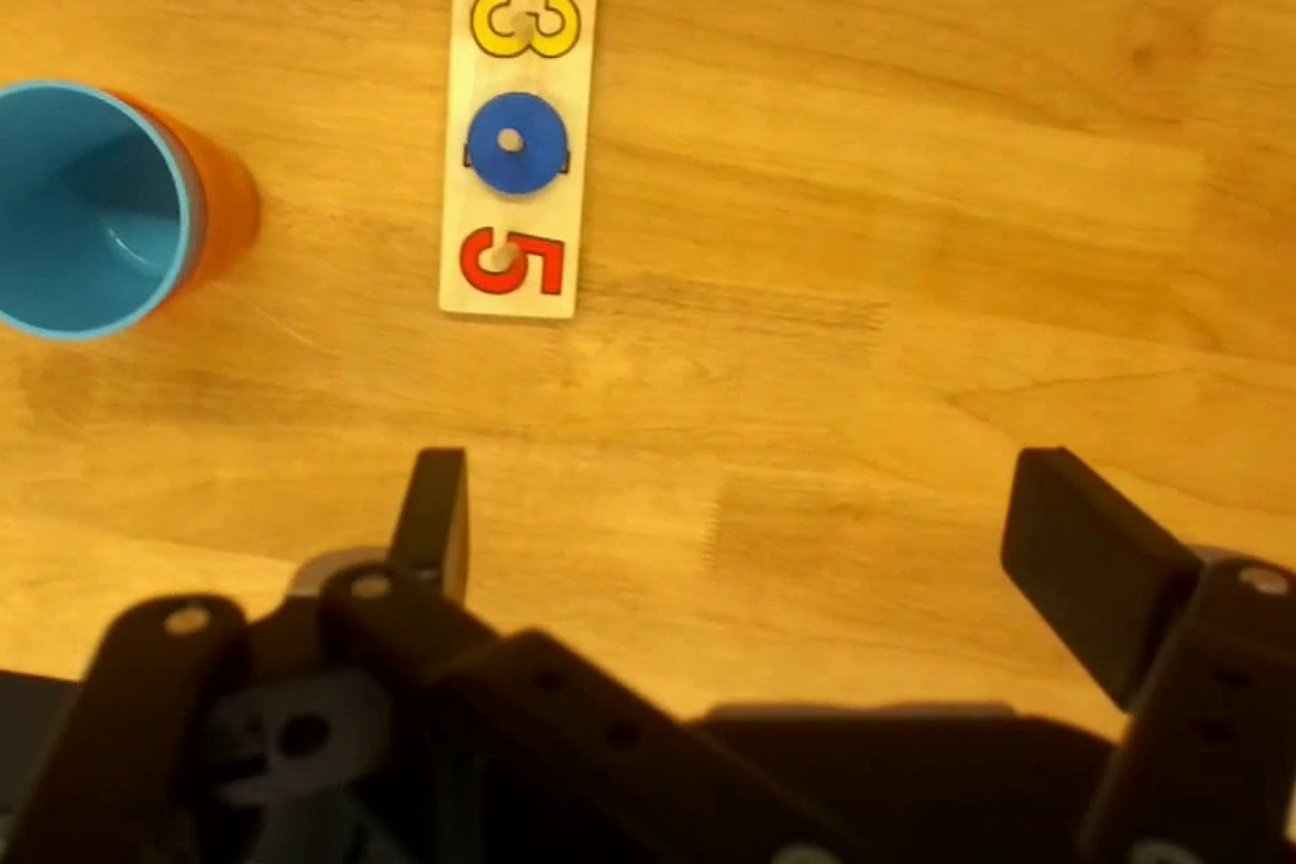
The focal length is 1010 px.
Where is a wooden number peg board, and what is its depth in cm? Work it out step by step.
Pixel: (515, 202)
Endpoints: (447, 91), (590, 97)
Apparent size = sqrt((590 - 447)^2 + (97 - 91)^2) = 143 px
True size: about 5.6 cm
Distance from the camera = focal length * true size / apparent size = 1010 * 5.6 / 143 = 39.6 cm
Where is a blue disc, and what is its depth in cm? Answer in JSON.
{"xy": [515, 143], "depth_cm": 38.7}
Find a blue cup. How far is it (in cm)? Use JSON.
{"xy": [51, 212], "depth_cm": 37.7}
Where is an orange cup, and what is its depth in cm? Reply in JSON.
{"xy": [234, 202], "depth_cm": 37.7}
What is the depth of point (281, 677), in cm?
10.8
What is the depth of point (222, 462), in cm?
43.1
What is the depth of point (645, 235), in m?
0.410
